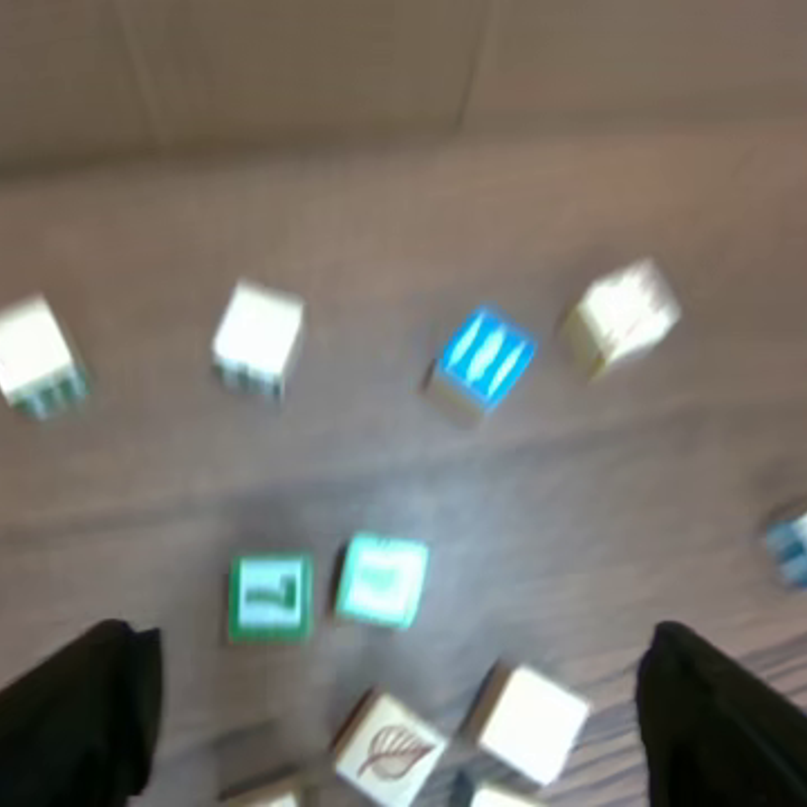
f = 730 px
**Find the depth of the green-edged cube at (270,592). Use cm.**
26.6 centimeters

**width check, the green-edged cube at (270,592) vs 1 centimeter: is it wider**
yes

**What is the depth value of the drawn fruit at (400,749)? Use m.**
0.254 meters

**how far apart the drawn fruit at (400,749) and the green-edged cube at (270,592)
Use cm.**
7.1 centimeters

